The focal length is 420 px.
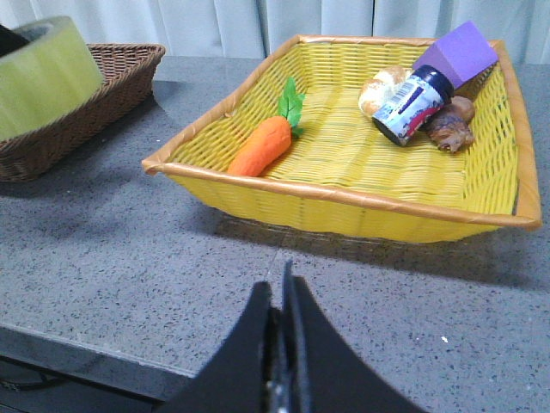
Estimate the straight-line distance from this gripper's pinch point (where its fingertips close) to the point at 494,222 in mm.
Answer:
207

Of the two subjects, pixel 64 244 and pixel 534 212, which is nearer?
pixel 534 212

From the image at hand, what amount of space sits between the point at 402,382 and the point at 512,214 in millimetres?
130

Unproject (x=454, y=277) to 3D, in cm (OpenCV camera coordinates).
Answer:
(13.8, 6.1, 32.3)

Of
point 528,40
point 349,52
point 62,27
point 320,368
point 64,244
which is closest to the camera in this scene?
point 320,368

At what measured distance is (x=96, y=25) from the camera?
87.7cm

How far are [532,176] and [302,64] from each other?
38.2 cm

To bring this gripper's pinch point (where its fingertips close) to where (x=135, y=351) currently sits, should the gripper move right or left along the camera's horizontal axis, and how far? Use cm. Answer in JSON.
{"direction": "left", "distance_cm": 9.7}

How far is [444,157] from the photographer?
0.45 metres

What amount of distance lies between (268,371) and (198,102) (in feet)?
1.97

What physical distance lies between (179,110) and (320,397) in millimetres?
598

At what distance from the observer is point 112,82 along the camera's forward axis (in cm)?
54.4

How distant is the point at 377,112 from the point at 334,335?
40.7 centimetres

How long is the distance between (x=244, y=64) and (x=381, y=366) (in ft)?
2.05

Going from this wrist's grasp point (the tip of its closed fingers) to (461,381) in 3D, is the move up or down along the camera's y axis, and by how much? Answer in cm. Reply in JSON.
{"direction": "down", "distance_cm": 7.9}

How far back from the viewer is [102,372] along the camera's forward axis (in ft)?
1.01

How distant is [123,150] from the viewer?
53.2 cm

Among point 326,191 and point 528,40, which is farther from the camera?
point 528,40

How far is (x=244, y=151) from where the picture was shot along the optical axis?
0.43 m

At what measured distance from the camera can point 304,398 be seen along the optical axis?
0.06 metres

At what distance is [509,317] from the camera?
0.29 metres

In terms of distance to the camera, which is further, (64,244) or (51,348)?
(64,244)

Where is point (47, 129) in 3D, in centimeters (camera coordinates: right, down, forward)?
(-24.0, -7.1, 45.6)

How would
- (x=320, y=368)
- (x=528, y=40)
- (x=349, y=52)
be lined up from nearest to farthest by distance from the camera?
(x=320, y=368) < (x=349, y=52) < (x=528, y=40)

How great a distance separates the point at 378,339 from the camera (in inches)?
11.18

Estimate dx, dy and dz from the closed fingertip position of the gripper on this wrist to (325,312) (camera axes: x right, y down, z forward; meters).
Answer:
(0.035, 0.052, 0.189)

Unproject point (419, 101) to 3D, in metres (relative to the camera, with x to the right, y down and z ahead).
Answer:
(0.154, -0.098, 0.443)
